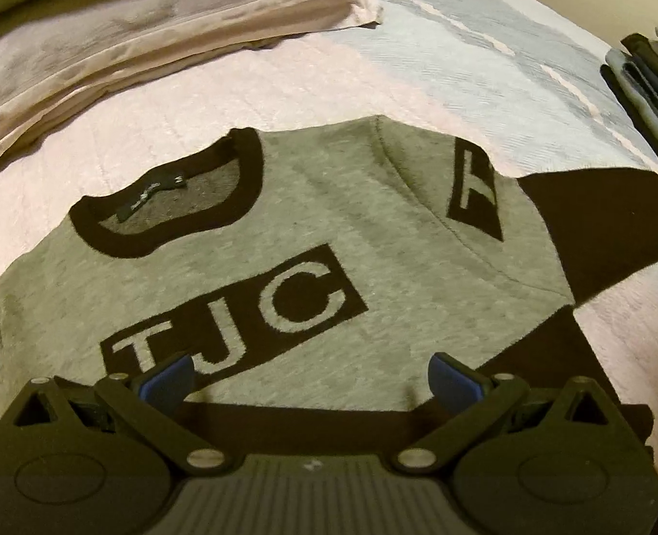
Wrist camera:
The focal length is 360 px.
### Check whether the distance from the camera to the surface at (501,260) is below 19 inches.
yes

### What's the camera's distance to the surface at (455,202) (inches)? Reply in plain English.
Roughly 8.9 inches from the viewpoint.

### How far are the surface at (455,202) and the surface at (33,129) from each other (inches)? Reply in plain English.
About 16.1 inches.

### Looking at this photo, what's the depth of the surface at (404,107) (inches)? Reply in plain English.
Roughly 12.3 inches from the viewpoint.

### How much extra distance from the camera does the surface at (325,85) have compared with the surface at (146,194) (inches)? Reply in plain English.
About 4.0 inches further away.

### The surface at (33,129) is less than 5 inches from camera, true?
no

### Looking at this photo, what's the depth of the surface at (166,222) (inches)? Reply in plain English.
About 8.5 inches.

